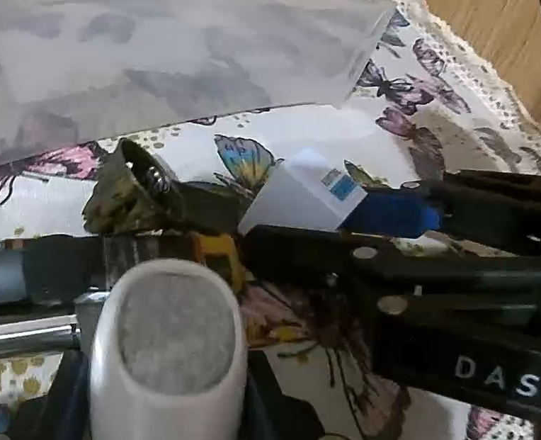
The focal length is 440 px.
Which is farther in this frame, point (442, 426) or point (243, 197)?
point (243, 197)

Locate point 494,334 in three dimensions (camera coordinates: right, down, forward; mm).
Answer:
(48, 22, 80)

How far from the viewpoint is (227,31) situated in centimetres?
16.6

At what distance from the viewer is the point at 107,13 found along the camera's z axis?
12.3 centimetres

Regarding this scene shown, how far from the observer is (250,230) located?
147 mm

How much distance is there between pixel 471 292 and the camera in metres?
0.10

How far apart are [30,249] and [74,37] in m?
0.07

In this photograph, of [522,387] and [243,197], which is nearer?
[522,387]

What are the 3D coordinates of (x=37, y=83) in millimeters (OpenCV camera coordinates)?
(-76, -48, 127)

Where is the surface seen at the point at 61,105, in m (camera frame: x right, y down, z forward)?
(-0.074, -0.043, 0.141)

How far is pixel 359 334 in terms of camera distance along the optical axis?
155mm

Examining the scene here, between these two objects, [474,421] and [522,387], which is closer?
[522,387]

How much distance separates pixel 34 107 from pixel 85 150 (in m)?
0.03

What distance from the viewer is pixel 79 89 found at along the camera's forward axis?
0.14 m

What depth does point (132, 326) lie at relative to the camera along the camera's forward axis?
9.4 centimetres

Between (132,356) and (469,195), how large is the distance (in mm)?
130

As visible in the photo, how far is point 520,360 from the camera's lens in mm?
74

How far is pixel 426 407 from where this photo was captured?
0.14m

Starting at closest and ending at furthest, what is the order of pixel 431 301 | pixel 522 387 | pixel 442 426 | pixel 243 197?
pixel 522 387 < pixel 431 301 < pixel 442 426 < pixel 243 197

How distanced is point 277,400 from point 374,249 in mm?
50

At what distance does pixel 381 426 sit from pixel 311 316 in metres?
0.05

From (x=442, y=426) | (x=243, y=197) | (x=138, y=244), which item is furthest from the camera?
(x=243, y=197)
